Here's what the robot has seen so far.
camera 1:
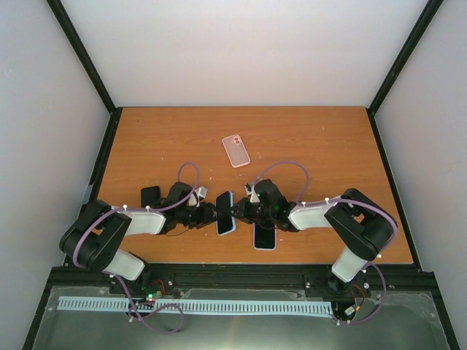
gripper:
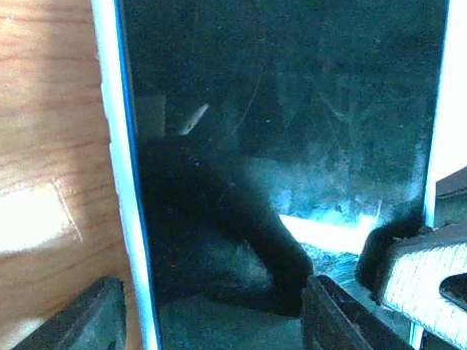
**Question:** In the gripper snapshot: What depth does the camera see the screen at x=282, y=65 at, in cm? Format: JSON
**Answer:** {"estimate_cm": 8.5}

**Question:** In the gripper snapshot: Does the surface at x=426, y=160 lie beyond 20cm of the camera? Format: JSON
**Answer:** {"estimate": false}

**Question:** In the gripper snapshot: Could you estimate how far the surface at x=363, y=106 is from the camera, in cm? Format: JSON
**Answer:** {"estimate_cm": 9.3}

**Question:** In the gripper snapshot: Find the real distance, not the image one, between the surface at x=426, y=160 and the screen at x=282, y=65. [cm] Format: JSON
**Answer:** {"estimate_cm": 4.7}

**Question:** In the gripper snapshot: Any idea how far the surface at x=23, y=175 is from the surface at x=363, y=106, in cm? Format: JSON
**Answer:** {"estimate_cm": 7.5}

